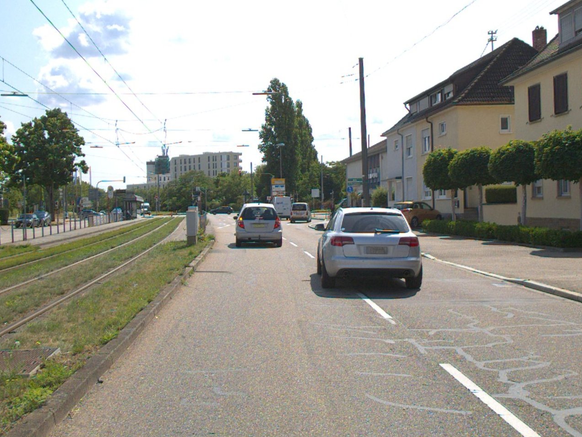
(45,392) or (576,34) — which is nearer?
(45,392)

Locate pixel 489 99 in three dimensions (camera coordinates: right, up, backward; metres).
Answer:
(11.39, 6.51, -42.47)

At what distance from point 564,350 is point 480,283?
6.42 m

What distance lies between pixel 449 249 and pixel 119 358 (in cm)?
1715

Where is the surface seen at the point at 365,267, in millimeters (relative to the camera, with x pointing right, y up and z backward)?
(1266, -788, -12594)

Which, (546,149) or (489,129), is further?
(489,129)

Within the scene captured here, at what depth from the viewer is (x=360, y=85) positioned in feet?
163

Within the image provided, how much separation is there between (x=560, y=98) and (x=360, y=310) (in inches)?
835

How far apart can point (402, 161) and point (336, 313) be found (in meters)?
45.1

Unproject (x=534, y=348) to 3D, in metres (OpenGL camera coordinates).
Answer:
(2.66, -1.35, -8.15)

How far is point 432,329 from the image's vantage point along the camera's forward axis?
9318 millimetres

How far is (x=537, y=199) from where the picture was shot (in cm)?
3207

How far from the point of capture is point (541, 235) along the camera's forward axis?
23.5 m

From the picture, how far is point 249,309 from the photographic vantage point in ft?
36.2

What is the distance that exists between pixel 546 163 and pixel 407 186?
31.4 m

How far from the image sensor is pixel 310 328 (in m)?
9.47

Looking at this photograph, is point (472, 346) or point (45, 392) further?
point (472, 346)

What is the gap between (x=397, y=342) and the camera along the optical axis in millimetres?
8553

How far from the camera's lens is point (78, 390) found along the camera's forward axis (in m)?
5.88

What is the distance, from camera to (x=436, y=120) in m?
46.5

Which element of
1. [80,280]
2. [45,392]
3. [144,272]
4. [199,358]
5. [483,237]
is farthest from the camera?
[483,237]

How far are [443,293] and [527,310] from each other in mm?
2171

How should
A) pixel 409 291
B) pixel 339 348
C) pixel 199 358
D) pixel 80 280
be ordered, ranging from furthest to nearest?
pixel 80 280 > pixel 409 291 > pixel 339 348 > pixel 199 358
